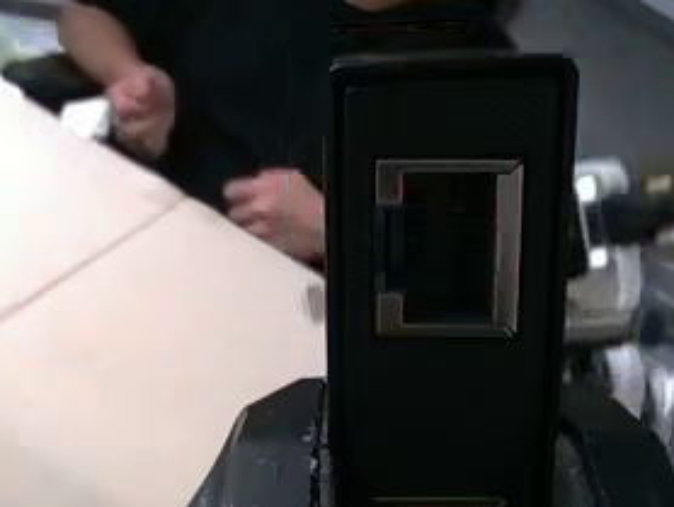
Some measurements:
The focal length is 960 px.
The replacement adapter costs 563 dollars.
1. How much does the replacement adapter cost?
The replacement adapter costs 563 dollars.
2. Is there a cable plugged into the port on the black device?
No, the port is empty.
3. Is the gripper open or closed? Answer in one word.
Closed
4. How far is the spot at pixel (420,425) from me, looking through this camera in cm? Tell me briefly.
Close to 8.3cm.
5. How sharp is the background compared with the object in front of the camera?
The background is blurry, while the object in front is clearer.
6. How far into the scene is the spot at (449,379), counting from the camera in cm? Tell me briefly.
Somewhere near 8.2cm.
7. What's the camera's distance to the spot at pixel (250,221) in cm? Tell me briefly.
Depth: 88.5cm.
